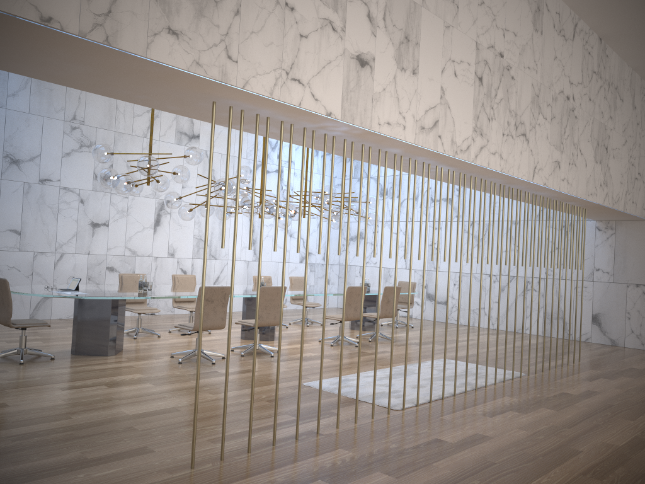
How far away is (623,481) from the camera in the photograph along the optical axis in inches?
153

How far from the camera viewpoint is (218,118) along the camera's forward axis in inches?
175

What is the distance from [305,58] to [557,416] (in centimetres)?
417

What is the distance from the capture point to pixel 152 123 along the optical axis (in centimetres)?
803

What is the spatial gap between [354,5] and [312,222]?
36.6 feet

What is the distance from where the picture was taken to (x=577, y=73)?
25.7 ft

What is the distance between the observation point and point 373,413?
16.7ft

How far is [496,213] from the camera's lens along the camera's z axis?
1299 cm

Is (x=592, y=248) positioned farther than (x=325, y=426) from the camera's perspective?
Yes

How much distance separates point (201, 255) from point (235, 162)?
241cm

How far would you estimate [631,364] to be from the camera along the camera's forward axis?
8.93 m

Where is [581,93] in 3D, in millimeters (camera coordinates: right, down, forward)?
(3679, -2110, 7947)

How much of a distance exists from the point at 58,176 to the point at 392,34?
26.4ft

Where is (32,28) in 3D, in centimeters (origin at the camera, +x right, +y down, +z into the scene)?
(-144, -106, 277)

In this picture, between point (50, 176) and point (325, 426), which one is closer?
point (325, 426)

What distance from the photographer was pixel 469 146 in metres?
5.71

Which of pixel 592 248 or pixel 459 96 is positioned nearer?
pixel 459 96

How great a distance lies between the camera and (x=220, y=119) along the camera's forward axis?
447 centimetres

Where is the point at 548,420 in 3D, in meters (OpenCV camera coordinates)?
(2.17, 1.71, 5.35)

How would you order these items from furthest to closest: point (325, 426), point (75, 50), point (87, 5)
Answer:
point (325, 426) > point (75, 50) > point (87, 5)

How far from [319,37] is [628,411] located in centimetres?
495

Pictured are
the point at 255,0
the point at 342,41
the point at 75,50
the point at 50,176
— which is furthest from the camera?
the point at 50,176

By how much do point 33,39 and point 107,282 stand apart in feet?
29.4
